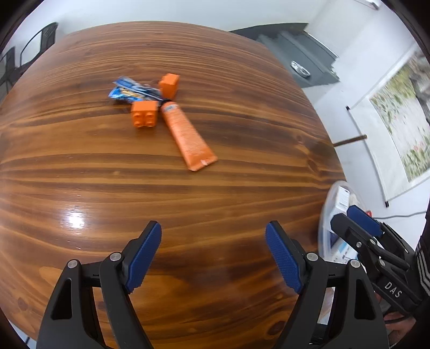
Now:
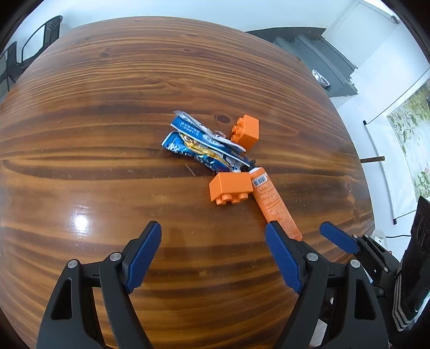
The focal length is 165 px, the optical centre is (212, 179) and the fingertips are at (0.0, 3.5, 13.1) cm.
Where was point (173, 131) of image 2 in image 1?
[115, 87]
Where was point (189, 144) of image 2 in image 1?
[123, 91]
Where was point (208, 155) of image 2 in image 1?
[134, 96]
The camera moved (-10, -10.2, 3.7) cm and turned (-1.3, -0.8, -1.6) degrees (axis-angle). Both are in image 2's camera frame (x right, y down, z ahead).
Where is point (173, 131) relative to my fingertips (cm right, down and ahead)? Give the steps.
Same point in image 1: (115, 87)
Lens distortion: too large to triangulate
Depth ≈ 15.3 cm
Right of the camera ≈ -3.8 cm
Down from the camera ≈ -4.7 cm
Offset = (right, down, depth) − fingertips = (-3.8, -4.7, 15.3) − (0.0, 3.5, 13.1) = (-3.8, -8.2, 2.2) cm
Between the fingers? no
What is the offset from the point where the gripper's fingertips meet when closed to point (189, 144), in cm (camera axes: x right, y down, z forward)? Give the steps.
Same point in image 1: (123, 91)
Lens distortion: too large to triangulate
Depth ≈ 15.1 cm
Right of the camera = (x − centre x) × depth / focal length = (189 − 212) × 15.1 / 165 = -2.1 cm
Down from the camera = (y − centre y) × depth / focal length = (144 − 179) × 15.1 / 165 = -3.2 cm
Offset = (right, down, depth) − fingertips = (-2.1, -3.2, 15.1) − (0.0, 3.5, 13.1) = (-2.1, -6.7, 2.0) cm
Between the fingers? no
